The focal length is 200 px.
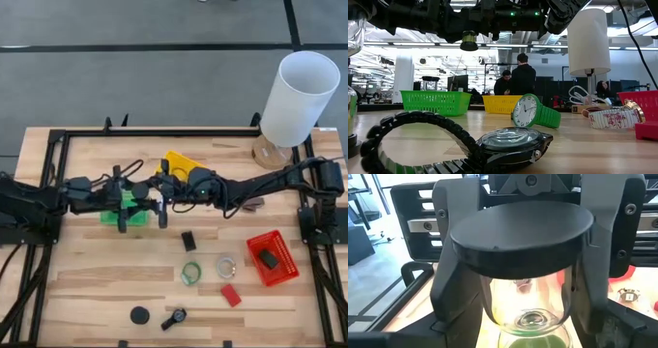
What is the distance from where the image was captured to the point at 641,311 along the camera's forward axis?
0.36 meters

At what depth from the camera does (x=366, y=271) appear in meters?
2.83

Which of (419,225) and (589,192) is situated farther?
(419,225)

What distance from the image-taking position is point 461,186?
106mm

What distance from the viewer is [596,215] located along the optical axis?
3.36 inches

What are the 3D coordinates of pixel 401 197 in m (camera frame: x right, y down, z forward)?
(-0.070, -0.044, 0.136)

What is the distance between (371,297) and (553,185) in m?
2.57

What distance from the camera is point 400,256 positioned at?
3181 mm

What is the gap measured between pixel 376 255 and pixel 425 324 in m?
3.90

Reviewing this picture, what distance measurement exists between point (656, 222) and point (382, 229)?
4718mm

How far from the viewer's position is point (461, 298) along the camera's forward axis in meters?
0.07

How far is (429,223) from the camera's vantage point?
13.6 centimetres

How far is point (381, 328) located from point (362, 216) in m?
4.22

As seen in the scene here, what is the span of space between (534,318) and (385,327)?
0.46 meters

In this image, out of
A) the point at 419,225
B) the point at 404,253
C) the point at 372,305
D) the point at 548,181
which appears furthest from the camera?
the point at 404,253

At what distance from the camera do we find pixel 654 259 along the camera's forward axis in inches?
4.81

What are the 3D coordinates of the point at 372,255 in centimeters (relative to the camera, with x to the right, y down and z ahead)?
(-221.9, -10.5, 340.5)

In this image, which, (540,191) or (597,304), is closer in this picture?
(597,304)

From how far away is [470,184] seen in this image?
4.13 inches

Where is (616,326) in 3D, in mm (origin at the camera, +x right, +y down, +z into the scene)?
(38, 22, 64)

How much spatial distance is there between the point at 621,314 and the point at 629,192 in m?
0.06

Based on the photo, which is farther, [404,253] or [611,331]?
[404,253]

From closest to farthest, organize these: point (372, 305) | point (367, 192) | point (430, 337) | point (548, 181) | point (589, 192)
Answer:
point (430, 337) < point (589, 192) < point (548, 181) < point (372, 305) < point (367, 192)
